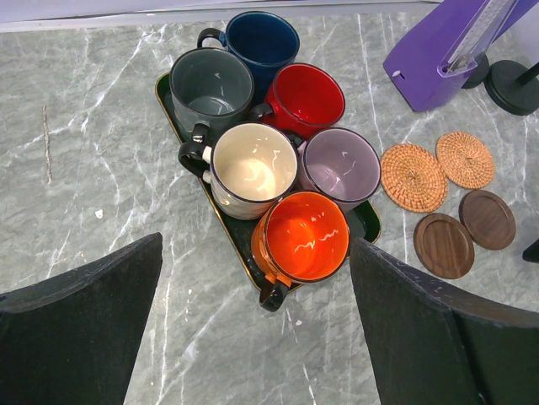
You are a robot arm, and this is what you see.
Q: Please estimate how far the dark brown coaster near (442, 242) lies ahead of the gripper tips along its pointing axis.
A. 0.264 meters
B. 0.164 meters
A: B
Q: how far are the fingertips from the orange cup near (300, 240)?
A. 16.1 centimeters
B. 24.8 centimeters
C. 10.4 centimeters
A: B
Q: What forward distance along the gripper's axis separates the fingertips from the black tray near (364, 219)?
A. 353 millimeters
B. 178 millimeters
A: B
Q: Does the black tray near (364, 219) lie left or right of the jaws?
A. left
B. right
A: B
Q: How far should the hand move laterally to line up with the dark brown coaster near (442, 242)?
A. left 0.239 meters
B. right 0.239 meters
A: B
